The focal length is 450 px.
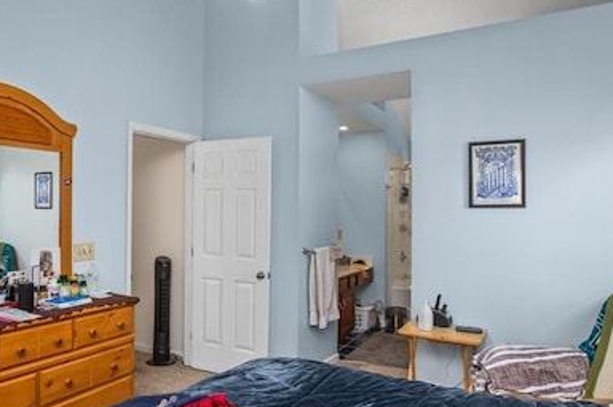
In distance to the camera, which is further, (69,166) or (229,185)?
(229,185)

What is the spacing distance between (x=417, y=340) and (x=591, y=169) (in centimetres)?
162

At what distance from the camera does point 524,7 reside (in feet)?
14.8

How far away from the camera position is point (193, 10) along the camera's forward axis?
4.14 m

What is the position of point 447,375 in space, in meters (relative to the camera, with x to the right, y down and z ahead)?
(1.00, 1.25, 3.44)

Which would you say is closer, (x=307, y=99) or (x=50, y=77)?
(x=50, y=77)

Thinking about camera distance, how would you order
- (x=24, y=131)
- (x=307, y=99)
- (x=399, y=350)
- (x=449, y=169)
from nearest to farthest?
(x=24, y=131) → (x=449, y=169) → (x=307, y=99) → (x=399, y=350)

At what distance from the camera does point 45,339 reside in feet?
7.56

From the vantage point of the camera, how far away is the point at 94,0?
3.16 m

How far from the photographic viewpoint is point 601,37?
3.03 m

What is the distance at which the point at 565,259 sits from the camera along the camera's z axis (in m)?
3.09

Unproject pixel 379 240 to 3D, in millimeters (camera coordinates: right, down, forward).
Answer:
(953, 504, 6380)

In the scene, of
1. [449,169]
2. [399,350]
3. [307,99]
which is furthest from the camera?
[399,350]

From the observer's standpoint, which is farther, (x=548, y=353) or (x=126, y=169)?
(x=126, y=169)

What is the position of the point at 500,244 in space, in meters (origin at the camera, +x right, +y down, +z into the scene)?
(1.28, 0.28, 3.24)

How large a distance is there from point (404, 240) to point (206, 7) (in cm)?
403

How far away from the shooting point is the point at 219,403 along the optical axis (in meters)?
1.43

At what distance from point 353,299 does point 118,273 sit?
9.58 ft

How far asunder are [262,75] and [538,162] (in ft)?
7.47

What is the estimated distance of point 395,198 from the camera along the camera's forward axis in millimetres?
6530

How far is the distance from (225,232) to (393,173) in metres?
3.22

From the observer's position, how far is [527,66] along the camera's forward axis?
10.5 feet

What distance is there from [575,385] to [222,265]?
265cm
